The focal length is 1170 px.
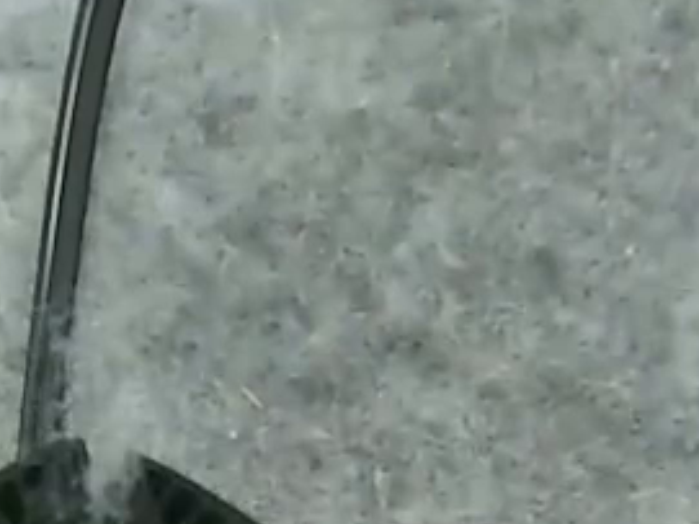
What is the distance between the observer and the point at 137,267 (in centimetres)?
14.6

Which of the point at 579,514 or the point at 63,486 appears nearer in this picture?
the point at 63,486

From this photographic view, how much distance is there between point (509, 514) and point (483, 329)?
0.083 feet

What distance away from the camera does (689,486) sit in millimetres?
164

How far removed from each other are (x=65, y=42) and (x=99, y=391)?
0.145 feet

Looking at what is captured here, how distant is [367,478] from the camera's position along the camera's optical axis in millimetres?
155

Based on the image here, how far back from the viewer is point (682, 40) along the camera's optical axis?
156 mm

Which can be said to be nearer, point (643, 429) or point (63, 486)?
point (63, 486)

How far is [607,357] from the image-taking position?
0.522 feet

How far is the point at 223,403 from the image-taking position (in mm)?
150

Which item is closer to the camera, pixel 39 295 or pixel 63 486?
pixel 63 486

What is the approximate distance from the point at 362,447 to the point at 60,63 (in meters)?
0.063

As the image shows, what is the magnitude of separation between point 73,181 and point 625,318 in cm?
7.3

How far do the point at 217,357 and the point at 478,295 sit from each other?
34 mm

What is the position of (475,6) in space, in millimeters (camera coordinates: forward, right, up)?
(150, 15, 31)

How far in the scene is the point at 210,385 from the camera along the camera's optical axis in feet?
0.491

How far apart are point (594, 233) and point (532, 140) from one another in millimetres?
15

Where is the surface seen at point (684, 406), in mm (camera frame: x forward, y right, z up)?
(162, 43, -19)

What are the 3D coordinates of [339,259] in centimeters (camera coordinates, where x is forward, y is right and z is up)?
(15.1, -0.1, 0.0)

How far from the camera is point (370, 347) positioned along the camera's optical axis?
0.153 meters

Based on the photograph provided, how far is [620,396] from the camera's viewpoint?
16.0cm
